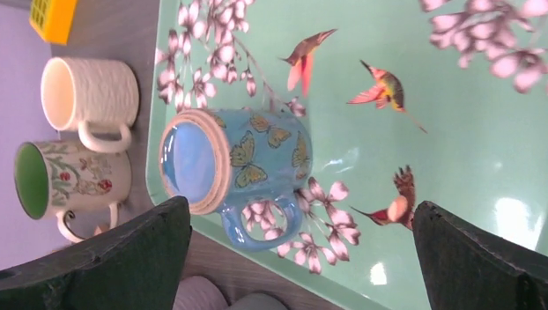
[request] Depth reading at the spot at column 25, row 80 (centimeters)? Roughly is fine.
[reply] About 73 cm from the camera.
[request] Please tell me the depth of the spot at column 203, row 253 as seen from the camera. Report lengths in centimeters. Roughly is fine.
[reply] Somewhere near 48 cm.
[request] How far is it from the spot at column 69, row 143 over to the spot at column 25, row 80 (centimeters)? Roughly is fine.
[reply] Roughly 30 cm.
